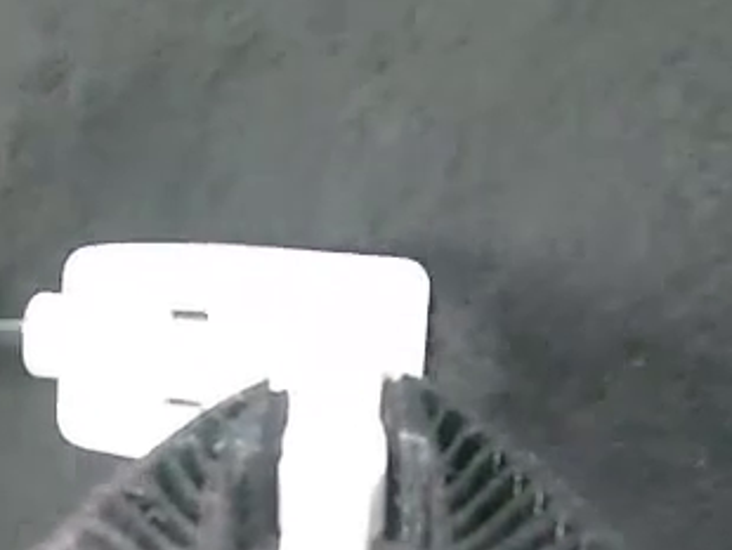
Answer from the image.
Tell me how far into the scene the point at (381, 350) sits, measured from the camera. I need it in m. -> roughly 0.135 m
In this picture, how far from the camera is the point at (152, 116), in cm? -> roughly 15.5 cm
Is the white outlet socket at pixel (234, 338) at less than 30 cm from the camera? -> yes
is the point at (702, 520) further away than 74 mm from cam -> yes
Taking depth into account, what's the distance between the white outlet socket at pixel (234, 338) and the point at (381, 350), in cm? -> roughly 1.9 cm
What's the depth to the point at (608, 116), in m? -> roughly 0.146 m
